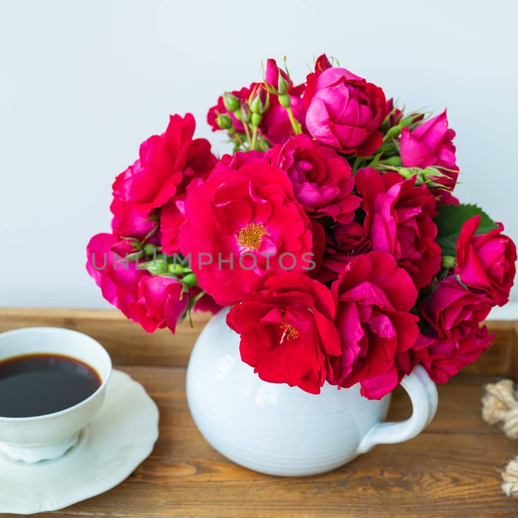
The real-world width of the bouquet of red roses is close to 21.3 cm.
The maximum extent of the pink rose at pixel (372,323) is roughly 7.4 cm.
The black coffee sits 60.4 cm from the camera.
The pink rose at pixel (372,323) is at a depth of 48.1 cm.
